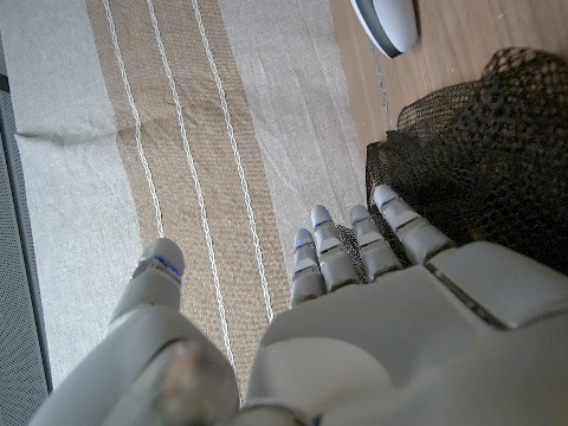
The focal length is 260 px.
**Question:** Does the spot at pixel <205, 285> lie farther from the camera than the spot at pixel <361, 17>? Yes or no?
**Answer:** Yes

**Question:** Any idea how far the white controller at pixel <386, 21> is from the spot at pixel <361, 17>? (in millimetres) Number only.
**Answer:** 21

**Question:** Could you figure out which of the spot at pixel <236, 182> and the white controller at pixel <386, 21> is farther away?
**Answer:** spot at pixel <236, 182>

**Question:** Which of the spot at pixel <258, 324> and the spot at pixel <68, 258> is at the front, depth-wise?
**Answer:** spot at pixel <258, 324>

**Question:** How far is the spot at pixel <217, 238> from where the picture was taken? (in millimetres) Number only.
**Answer:** 620

